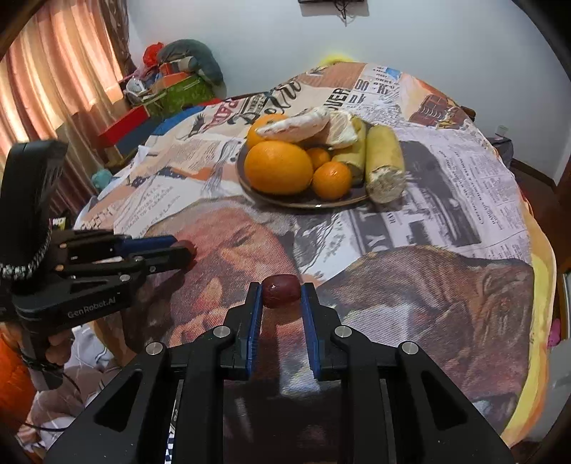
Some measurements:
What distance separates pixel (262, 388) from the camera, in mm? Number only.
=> 106
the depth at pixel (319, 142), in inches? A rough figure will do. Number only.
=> 8
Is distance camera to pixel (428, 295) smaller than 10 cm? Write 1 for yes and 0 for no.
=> 0
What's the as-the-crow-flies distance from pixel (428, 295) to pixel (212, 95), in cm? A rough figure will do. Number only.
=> 189
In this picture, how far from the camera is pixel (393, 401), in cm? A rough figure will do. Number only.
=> 5
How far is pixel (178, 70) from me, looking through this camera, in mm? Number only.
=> 1176
